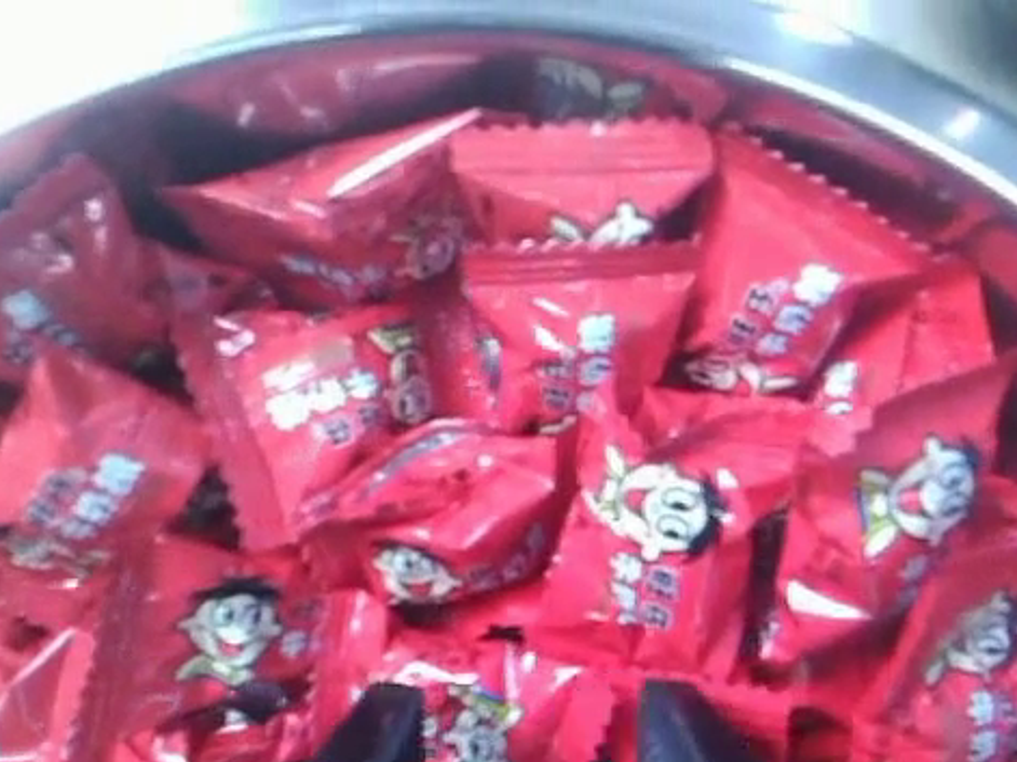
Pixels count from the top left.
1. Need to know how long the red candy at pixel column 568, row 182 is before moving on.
2.9 centimetres
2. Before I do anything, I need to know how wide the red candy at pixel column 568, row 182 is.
1.3 centimetres
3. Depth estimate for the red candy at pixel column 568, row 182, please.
12.3 centimetres
